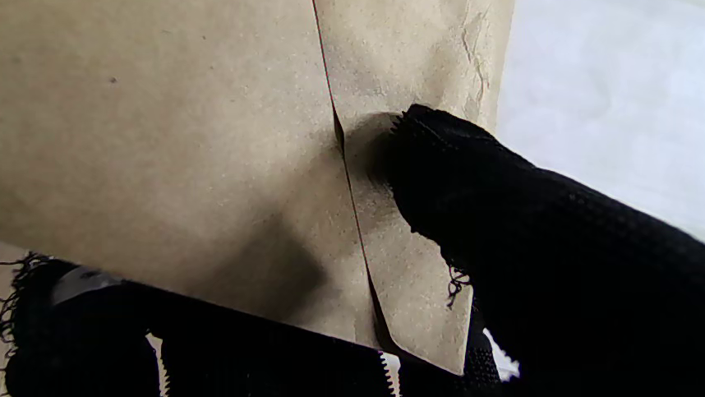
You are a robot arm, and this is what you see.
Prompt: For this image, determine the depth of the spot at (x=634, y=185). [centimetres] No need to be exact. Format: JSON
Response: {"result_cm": 62}

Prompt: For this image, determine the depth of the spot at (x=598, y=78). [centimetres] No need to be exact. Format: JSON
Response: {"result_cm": 63}

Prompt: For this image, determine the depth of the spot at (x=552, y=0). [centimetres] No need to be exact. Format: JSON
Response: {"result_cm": 63}

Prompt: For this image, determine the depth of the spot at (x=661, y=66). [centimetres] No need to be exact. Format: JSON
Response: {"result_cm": 66}

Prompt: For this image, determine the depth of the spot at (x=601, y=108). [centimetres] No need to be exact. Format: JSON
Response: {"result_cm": 63}

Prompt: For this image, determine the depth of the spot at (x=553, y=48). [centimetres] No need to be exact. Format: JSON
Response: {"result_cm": 62}

